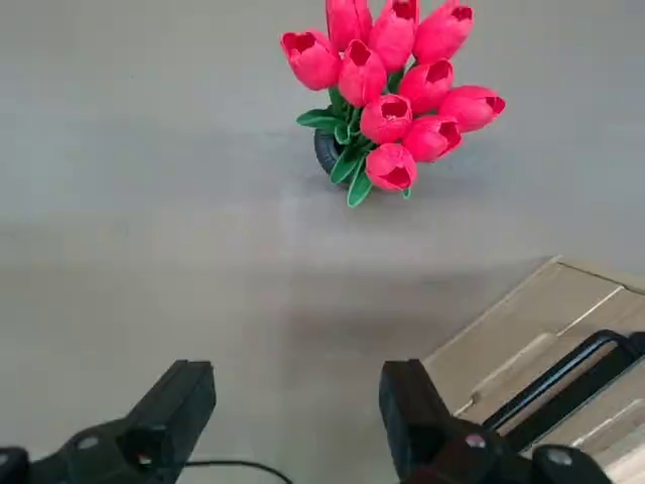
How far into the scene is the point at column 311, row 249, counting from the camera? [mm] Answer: 609 millimeters
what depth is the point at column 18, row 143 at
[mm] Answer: 612 millimeters
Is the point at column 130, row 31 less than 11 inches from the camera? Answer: no
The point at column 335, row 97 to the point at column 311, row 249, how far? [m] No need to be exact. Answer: 0.32 meters
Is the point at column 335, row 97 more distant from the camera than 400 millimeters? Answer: no
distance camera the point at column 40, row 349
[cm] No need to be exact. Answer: 66 centimeters
